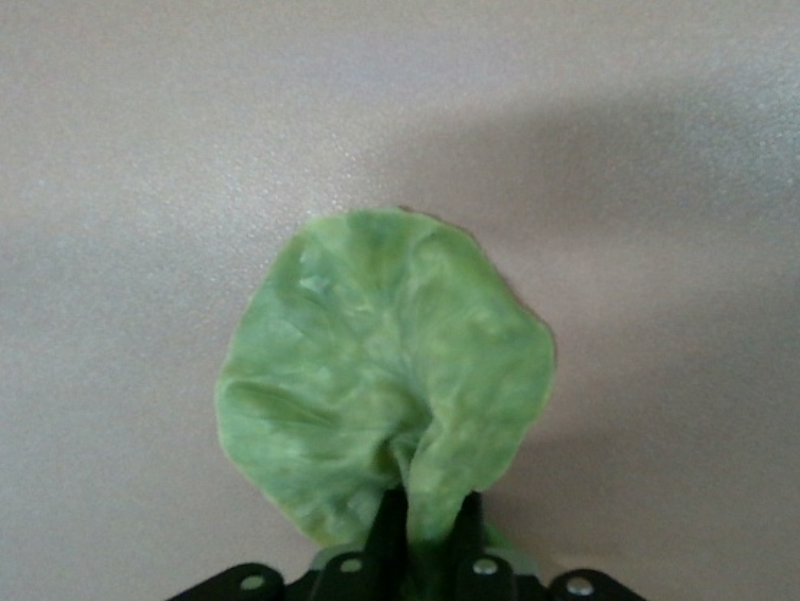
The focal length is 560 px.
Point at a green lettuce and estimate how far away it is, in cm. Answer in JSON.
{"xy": [386, 366], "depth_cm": 13.6}
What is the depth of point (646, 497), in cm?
15.2
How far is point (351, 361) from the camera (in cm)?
13.6
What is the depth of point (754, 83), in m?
0.127
